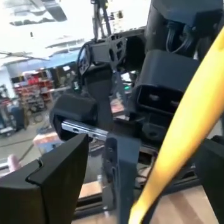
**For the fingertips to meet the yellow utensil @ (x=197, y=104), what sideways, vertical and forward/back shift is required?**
right by 1.8 cm / up by 3.2 cm / back by 2.4 cm

